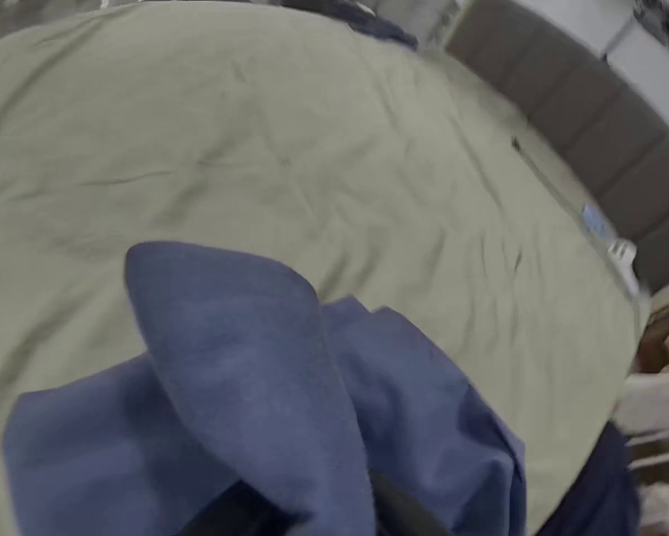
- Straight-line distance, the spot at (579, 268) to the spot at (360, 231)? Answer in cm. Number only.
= 38.6
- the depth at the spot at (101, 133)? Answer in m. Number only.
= 0.226
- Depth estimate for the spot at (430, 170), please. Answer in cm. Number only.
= 35.2
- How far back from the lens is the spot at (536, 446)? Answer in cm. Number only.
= 19.6
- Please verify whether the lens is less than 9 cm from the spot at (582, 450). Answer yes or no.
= no
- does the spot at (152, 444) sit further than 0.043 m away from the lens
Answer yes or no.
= yes
